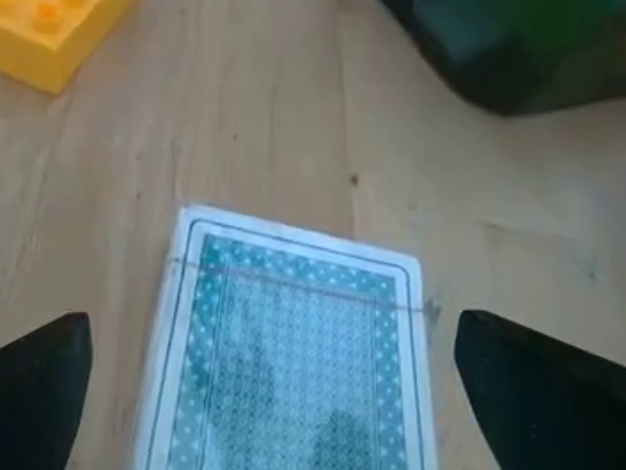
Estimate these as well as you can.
What's the distance from my viewpoint to the yellow brick seen at (x=54, y=0)? Answer in a sentence. Answer: That's 0.166 metres.
The card pack seen at (x=295, y=383): less than 0.065 metres from camera? Answer yes or no. Answer: No
What distance is there between the yellow brick seen at (x=54, y=0) and the card pack seen at (x=295, y=383)? Tell me briefly. Answer: Roughly 0.134 metres.
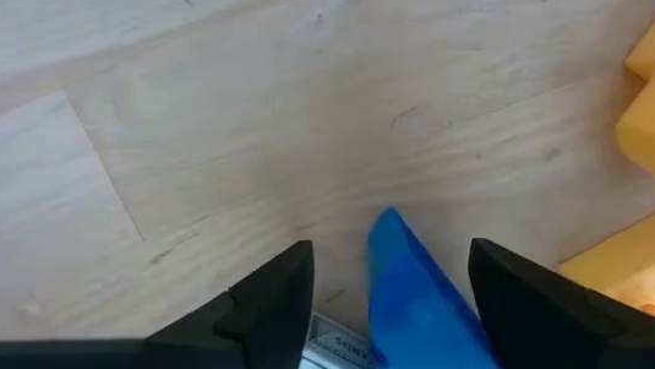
What's the distance from my viewpoint to the printed card seen at (x=339, y=353)? Answer in a sentence. Answer: That's 0.116 metres.
The spot at pixel (x=622, y=237): less than 0.08 metres from camera? Answer yes or no. Answer: No
What distance is there between the spot at pixel (x=623, y=175) and the printed card seen at (x=339, y=353)? Tell me briefly. Answer: Roughly 0.097 metres.
